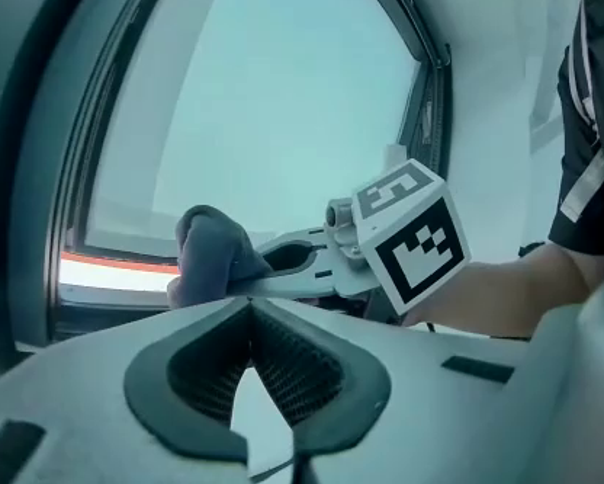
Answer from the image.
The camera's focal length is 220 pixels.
**Question:** Please report the distance between the lens and the cloth located at x=211, y=256. Reply in plain English.
**Answer:** By my estimate, the cloth located at x=211, y=256 is 5.6in from the camera.

**Question:** I want to know how far point x=308, y=32 is from the camera. Reply in plain English.
**Answer:** The camera sees point x=308, y=32 at a depth of 12.5in.

**Question:** Which is at less depth: point x=230, y=2 or point x=250, y=335? Reply in plain English.
**Answer:** The nearer to the camera, of point x=230, y=2 and point x=250, y=335, is point x=250, y=335.

**Question:** From where this photo was taken, how far away is point x=334, y=188? Reply in plain English.
**Answer:** From the viewpoint of this photo, point x=334, y=188 is 22.6in away.

**Question:** what depth is point x=423, y=48 at
Reply in plain English.
**Answer:** Point x=423, y=48 sits 21.3in from the camera.

